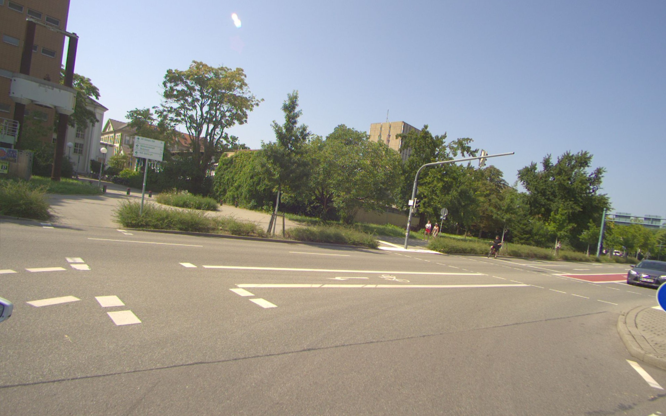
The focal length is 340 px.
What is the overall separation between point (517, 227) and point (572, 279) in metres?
46.7

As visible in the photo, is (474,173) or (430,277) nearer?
(430,277)

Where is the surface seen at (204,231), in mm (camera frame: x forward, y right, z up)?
(14451, -5512, -572)

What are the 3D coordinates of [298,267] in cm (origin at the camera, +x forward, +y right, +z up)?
(945, -99, -133)

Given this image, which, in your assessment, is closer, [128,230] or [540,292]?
[540,292]

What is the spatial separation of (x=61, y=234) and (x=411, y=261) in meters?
12.8

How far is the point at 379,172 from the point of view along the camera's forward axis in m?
29.4

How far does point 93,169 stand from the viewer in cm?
6918

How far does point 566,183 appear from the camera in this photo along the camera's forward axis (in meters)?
60.7

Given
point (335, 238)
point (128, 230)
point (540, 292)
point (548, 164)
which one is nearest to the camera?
point (540, 292)

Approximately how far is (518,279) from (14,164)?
1059 inches

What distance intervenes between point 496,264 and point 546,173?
54.2m

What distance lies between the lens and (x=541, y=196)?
210 ft

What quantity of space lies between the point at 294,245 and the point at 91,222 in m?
7.77

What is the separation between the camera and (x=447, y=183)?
1557 inches

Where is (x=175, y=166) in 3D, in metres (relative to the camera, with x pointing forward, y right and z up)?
(42.84, -19.86, 6.10)

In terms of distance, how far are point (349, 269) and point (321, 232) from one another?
7.40 m

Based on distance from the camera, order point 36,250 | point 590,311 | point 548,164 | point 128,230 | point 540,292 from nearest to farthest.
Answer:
point 36,250, point 590,311, point 540,292, point 128,230, point 548,164

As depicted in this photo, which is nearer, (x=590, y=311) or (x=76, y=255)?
(x=76, y=255)

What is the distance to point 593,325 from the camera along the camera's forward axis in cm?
709

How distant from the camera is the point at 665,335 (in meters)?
6.46

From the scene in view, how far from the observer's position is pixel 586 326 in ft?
22.7

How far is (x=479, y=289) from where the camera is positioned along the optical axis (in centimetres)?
1002
